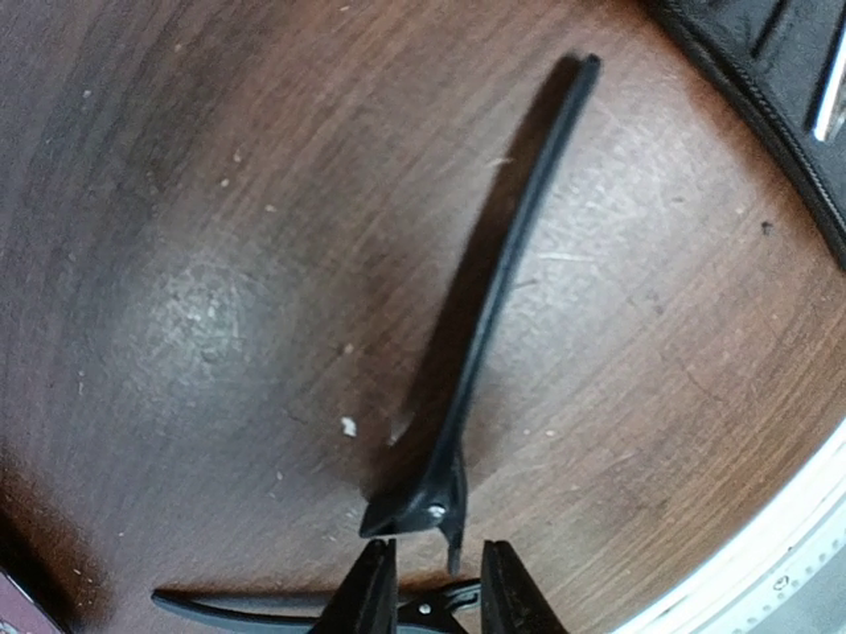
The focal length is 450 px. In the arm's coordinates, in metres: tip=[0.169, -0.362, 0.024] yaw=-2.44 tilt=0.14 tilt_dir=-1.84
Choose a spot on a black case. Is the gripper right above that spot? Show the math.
Black case: at (764, 52)
Going straight down, the gripper lands at: (433, 529)
Offset right in the picture ~ 0.074 m
Offset up in the picture ~ 0.117 m
Picture right, in the arm's axes = (cos(yaw), sin(yaw)) = (cos(-2.44), sin(-2.44)) = (-0.764, -0.645)
Picture up, in the arm's axes = (-sin(yaw), cos(yaw)) = (0.645, -0.764)
Move = offset right * picture right + offset up * picture up = 0.074 * (-0.764, -0.645) + 0.117 * (0.645, -0.764) = (0.019, -0.137) m
Target = tip + move = (0.169, -0.362) + (0.019, -0.137) = (0.188, -0.499) m
Distance to move = sqrt(0.019**2 + (-0.137)**2) = 0.138 m
Lined up (within 0.02 m)? 0.138 >= 0.02, so no
